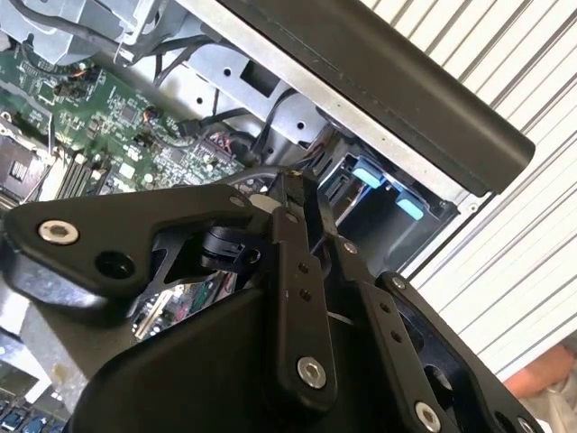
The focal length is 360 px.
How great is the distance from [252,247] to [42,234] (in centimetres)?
5.5

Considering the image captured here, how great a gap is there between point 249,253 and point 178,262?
0.02 meters

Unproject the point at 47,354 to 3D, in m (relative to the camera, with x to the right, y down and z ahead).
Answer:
(-0.043, 0.025, 0.063)

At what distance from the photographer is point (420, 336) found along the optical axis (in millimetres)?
102

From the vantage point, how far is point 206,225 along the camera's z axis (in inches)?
3.89

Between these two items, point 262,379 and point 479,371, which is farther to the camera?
point 479,371

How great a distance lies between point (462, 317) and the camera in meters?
0.41

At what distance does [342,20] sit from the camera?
160 millimetres

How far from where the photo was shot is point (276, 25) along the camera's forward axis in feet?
0.54

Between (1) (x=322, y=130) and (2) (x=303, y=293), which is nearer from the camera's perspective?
(2) (x=303, y=293)

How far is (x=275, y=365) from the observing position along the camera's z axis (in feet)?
0.20

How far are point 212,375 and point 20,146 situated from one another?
400 millimetres

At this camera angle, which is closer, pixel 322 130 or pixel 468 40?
pixel 322 130

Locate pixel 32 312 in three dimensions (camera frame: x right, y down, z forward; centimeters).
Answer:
(-4.6, 1.7, 6.4)

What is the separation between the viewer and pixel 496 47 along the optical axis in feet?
1.01

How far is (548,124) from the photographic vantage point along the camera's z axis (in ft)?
1.07

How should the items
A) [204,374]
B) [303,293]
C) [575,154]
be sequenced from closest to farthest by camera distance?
1. [204,374]
2. [303,293]
3. [575,154]

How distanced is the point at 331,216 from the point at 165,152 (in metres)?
0.25

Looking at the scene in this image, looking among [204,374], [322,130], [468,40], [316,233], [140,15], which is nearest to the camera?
[204,374]

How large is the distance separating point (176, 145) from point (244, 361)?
30.9cm

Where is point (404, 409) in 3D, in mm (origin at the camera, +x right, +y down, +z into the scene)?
(21, 34, 62)

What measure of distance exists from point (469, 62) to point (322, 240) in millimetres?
277

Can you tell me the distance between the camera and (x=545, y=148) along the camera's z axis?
0.33 metres
